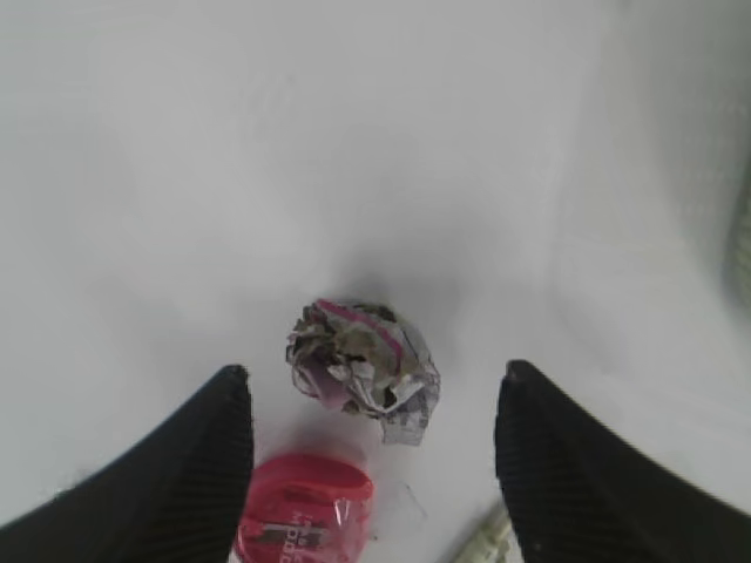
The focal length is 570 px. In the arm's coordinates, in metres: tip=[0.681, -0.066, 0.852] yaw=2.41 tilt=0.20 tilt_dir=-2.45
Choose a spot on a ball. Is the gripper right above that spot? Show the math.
Ball: pixel (365, 370)
Spot straight below the gripper: (366, 330)
Error right in the image ≈ -0.001 m
Error up in the image ≈ -0.011 m
Image right, in the arm's axes = (cos(yaw), sin(yaw)) = (cos(2.41), sin(2.41)) = (-0.744, 0.668)
Image up, in the arm's axes = (-sin(yaw), cos(yaw)) = (-0.668, -0.744)
Move = error right × image right + error up × image up = -0.001 × (-0.744, 0.668) + (-0.011) × (-0.668, -0.744) = (0.008, 0.008) m
Goal = tip + move = (0.681, -0.066) + (0.008, 0.008) = (0.689, -0.058) m
Distance to move = √(0.008² + 0.008²) = 0.011 m
Lined up (within 0.02 m)? 0.011 < 0.02, so yes
